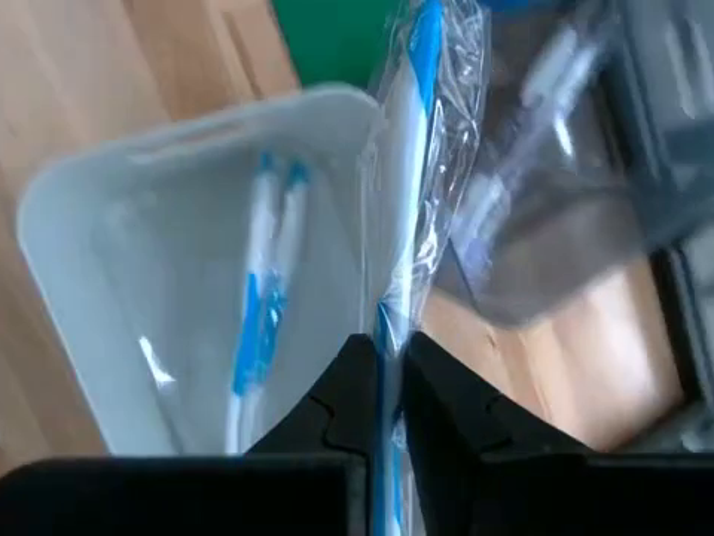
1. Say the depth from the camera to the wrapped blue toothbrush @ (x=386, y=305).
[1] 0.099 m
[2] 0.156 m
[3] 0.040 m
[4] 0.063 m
[1]
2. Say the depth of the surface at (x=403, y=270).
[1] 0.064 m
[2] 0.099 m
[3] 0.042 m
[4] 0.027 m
[2]
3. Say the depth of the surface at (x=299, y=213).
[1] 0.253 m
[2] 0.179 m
[1]
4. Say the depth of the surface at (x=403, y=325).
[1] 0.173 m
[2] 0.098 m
[2]
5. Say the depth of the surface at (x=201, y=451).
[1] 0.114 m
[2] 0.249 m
[2]
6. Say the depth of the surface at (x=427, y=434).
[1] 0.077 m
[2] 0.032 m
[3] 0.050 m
[1]
